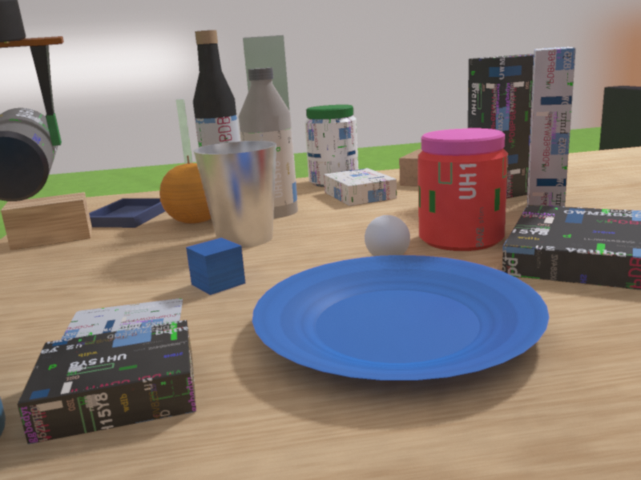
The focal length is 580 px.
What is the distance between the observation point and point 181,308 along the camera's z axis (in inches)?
18.38

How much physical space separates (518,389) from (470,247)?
234 millimetres

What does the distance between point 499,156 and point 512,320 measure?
0.660 ft

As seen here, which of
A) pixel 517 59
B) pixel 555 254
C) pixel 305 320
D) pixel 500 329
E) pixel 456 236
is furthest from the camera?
pixel 517 59

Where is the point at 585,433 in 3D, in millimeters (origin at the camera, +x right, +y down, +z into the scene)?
(133, 97, 288)

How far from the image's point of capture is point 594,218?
536mm

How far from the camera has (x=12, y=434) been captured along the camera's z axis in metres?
0.319

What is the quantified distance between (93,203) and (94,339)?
0.545 meters

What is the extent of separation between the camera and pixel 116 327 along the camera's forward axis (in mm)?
440

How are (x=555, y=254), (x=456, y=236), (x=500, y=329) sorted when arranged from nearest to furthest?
(x=500, y=329) < (x=555, y=254) < (x=456, y=236)

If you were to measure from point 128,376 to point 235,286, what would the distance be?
192 mm

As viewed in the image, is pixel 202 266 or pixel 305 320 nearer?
pixel 305 320

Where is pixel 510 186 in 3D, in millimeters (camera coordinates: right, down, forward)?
(241, -68, 728)

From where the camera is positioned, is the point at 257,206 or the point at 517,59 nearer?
the point at 257,206

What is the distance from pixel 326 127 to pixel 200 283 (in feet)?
1.310

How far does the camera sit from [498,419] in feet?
0.995

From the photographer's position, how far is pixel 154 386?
316 millimetres

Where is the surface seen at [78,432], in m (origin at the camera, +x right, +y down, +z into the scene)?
(-0.132, 0.105, 0.313)

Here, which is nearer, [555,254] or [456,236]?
[555,254]

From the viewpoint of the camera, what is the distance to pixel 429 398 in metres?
0.326

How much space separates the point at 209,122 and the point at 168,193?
16.6cm

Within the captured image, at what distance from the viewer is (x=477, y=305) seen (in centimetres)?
42.3

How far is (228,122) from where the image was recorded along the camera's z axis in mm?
809
